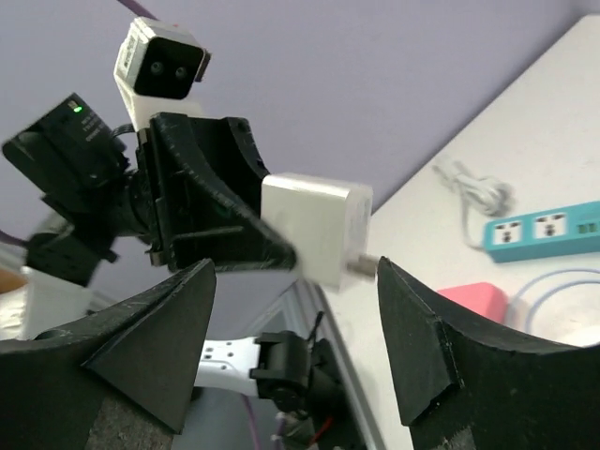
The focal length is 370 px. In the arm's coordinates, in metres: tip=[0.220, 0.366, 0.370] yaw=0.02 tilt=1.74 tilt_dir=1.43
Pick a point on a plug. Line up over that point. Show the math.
Plug: at (322, 215)
Where the gripper would land: below the image
Error right in the image: about 0.007 m
Error up in the image: about 0.042 m
Image right, in the arm's axes = (cos(yaw), sin(yaw)) = (cos(0.02), sin(0.02)) = (1.000, 0.020)
Image up, in the arm's axes = (-sin(yaw), cos(yaw)) = (-0.020, 1.000)
Move = error right * image right + error up * image up = 0.007 * (1.000, 0.020) + 0.042 * (-0.020, 1.000) = (0.006, 0.042) m
New position = tip + move = (0.220, 0.366) + (0.006, 0.042) = (0.226, 0.408) m
Length of the move = sqrt(0.006^2 + 0.042^2) = 0.042 m
Lined up to begin with (within 0.02 m)? 0.042 >= 0.02, so no
